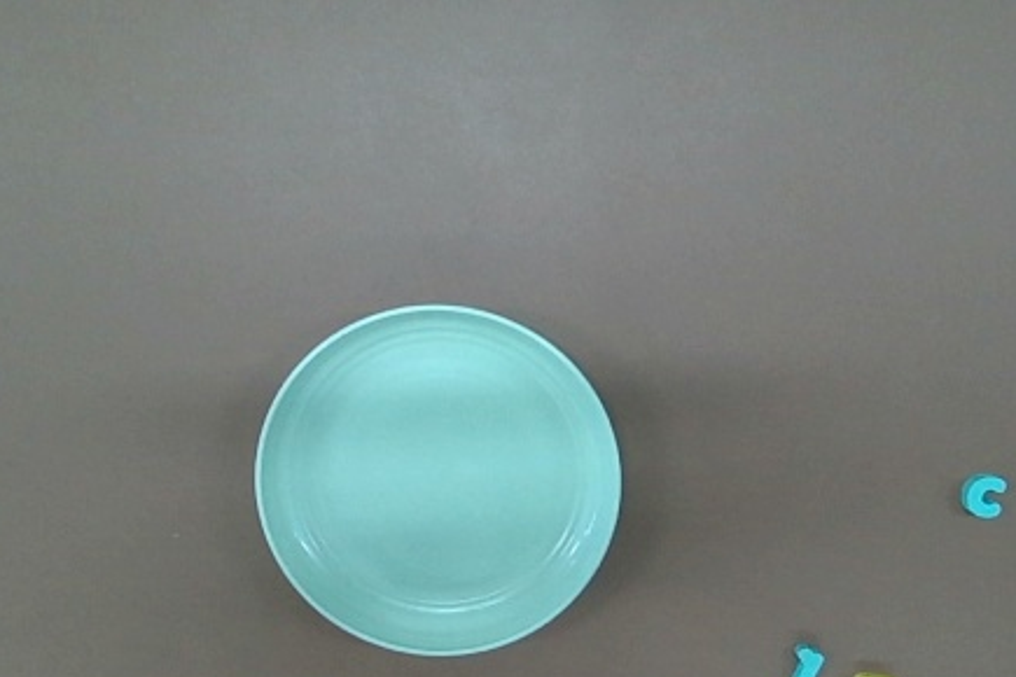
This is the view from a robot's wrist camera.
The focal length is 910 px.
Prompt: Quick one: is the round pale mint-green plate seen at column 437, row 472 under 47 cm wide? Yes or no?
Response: Yes.

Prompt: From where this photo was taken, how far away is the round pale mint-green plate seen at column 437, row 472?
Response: 20.1 in.

